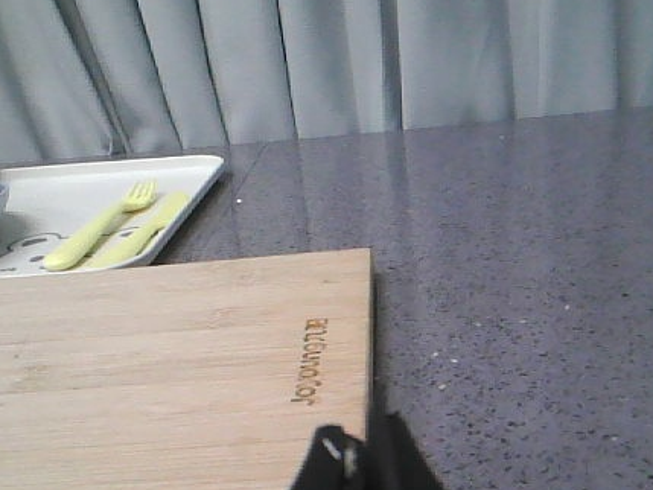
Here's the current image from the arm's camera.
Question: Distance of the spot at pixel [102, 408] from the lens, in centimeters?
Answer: 29 cm

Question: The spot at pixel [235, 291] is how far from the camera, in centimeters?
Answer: 38 cm

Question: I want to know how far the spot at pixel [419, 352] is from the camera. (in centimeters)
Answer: 33 cm

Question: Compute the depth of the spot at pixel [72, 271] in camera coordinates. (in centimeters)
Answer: 43 cm

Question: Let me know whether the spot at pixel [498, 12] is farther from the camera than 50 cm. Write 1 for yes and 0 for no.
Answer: 1

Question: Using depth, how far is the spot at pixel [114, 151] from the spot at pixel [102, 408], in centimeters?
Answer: 54 cm

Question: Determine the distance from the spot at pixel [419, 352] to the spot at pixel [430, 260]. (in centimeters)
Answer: 11 cm

